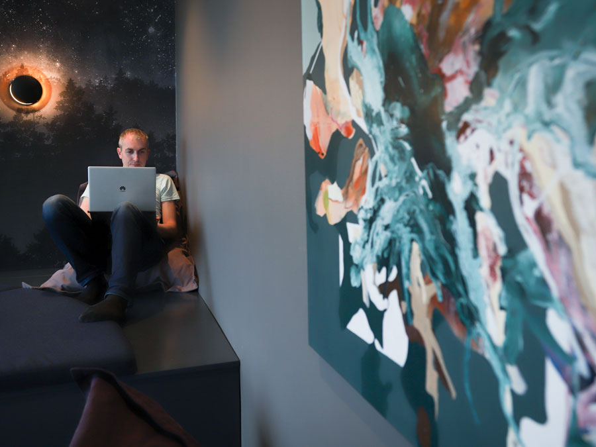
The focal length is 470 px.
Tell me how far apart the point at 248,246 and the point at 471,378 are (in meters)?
1.24

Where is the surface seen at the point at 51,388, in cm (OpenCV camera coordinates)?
(-82, 56, 165)

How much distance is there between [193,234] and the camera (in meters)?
3.41

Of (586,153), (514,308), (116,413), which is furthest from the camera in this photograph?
(116,413)

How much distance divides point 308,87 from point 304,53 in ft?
0.23

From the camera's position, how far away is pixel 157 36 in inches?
165

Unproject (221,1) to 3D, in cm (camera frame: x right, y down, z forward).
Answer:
(-32, -95, 205)

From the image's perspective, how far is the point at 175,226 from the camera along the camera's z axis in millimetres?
3255

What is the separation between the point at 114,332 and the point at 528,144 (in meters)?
1.91

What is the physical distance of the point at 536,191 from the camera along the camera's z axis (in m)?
0.35

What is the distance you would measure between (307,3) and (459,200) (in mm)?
573

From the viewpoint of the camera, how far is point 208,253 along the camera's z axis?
9.19 ft

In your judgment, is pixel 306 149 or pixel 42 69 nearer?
pixel 306 149

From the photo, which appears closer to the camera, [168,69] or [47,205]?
[47,205]

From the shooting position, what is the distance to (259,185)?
141 centimetres

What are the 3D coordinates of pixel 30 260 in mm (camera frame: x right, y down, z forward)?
(-2195, 306, 4060)

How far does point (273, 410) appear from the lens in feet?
4.44

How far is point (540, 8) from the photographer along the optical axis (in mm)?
338

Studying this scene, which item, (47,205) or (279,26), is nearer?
(279,26)

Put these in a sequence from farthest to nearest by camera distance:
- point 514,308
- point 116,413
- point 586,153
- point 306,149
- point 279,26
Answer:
point 279,26 → point 306,149 → point 116,413 → point 514,308 → point 586,153

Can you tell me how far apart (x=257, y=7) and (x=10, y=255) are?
360 cm

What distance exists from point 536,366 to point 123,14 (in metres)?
4.50

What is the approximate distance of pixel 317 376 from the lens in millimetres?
946
